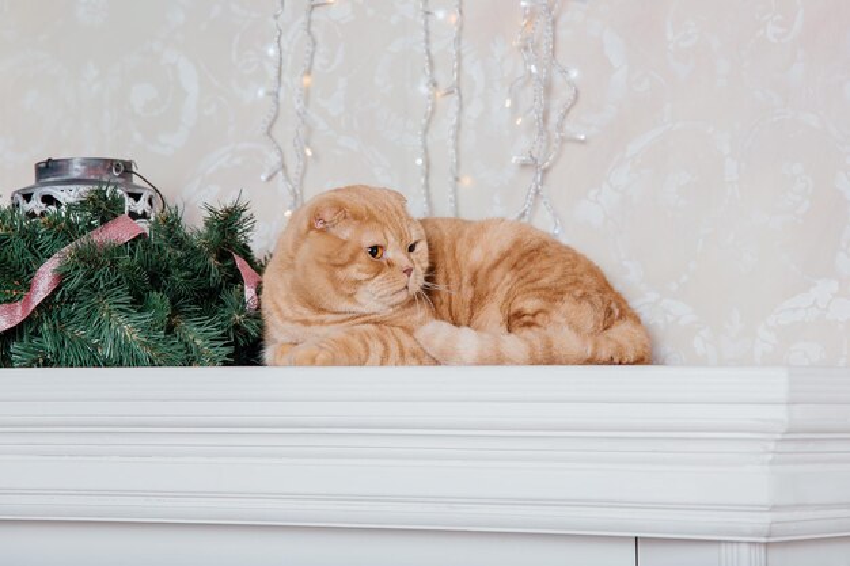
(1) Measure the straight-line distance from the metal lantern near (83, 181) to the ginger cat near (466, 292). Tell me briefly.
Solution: Straight line: 0.47 m.
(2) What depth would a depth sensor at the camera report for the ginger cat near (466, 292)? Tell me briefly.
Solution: I'd estimate 1.57 m.
